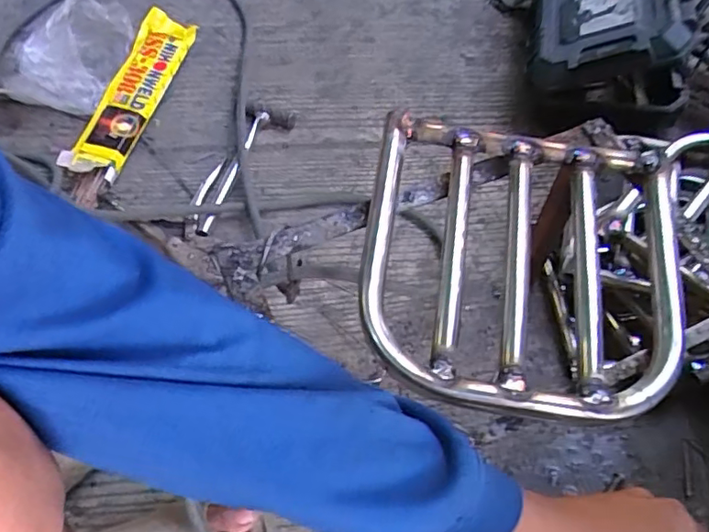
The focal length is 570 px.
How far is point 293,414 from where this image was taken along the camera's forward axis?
254 mm

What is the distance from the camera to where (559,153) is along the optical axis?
494mm

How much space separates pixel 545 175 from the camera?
87.3 cm

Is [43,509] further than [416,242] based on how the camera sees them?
No

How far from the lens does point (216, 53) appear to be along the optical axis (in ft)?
3.29

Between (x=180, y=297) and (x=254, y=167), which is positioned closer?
(x=180, y=297)

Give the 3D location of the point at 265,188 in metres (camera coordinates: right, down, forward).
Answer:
(-0.133, -0.115, 0.854)

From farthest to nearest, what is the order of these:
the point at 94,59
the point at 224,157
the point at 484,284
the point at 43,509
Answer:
the point at 94,59 > the point at 224,157 > the point at 484,284 > the point at 43,509

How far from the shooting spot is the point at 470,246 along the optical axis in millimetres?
810

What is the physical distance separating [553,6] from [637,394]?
0.75 metres

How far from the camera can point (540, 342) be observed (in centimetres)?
73.9

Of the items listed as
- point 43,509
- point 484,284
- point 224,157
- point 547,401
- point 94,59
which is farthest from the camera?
point 94,59

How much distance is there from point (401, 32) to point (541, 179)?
1.296 feet

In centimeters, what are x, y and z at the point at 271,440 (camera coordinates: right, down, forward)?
(-3.5, 7.5, 24.5)

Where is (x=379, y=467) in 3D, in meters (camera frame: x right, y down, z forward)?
(0.012, 0.095, 0.272)

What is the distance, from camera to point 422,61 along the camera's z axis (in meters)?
1.01

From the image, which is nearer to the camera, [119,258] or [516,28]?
[119,258]

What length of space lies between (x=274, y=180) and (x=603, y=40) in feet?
1.70

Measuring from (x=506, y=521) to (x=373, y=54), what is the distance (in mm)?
887

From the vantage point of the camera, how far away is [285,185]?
0.86 meters

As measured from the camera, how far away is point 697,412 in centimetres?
71.5

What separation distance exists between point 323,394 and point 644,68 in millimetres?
751

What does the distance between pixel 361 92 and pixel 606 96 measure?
1.280ft
